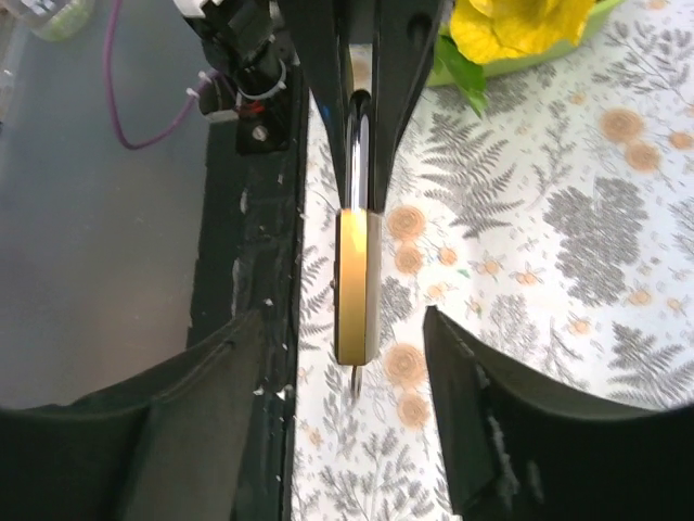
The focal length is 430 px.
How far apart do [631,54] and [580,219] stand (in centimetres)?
19.9

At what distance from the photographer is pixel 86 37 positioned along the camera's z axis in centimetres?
68.1

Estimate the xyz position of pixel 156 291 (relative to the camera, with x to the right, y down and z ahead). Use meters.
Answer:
(-0.226, 0.031, 0.503)

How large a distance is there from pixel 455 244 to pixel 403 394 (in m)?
0.16

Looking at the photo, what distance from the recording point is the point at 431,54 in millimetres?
191

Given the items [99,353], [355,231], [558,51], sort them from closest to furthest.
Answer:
[355,231] → [558,51] → [99,353]

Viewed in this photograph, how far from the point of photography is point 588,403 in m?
0.07

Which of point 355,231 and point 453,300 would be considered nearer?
point 355,231

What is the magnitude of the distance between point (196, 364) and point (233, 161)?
1.558 feet

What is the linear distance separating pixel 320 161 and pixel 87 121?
38.3 centimetres

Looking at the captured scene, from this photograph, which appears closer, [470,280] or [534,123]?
[470,280]

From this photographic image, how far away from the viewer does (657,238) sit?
15.30 inches

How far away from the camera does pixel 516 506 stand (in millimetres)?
72

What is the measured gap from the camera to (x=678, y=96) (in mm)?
423

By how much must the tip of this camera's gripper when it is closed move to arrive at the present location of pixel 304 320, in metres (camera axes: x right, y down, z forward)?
(-0.044, 0.039, 0.296)

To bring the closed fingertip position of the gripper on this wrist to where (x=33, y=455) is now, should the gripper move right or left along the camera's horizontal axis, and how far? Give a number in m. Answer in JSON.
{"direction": "left", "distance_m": 0.034}

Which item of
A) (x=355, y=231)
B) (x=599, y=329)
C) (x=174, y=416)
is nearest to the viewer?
(x=174, y=416)

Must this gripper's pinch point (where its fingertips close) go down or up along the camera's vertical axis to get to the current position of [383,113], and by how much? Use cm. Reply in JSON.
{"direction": "up", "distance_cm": 7.5}

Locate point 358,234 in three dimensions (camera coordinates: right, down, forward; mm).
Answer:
(4, -10, 142)

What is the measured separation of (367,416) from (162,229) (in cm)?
33.5

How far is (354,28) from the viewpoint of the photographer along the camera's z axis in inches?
6.93

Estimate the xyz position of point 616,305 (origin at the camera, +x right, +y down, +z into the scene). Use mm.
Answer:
(242, 36, 380)

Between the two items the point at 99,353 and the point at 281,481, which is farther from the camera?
the point at 99,353

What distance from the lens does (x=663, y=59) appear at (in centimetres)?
43.8

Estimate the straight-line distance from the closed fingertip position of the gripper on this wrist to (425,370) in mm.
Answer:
277

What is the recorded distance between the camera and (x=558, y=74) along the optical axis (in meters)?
0.46

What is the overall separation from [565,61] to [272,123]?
1.121ft
